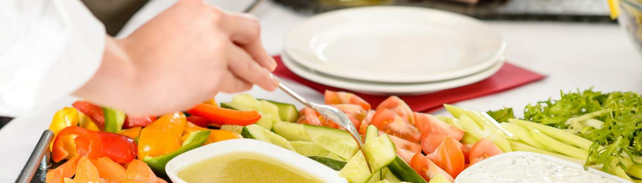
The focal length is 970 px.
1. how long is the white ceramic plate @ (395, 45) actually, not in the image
about 0.280m
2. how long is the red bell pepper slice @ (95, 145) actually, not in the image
about 0.074m
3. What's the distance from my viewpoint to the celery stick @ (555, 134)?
about 0.916m
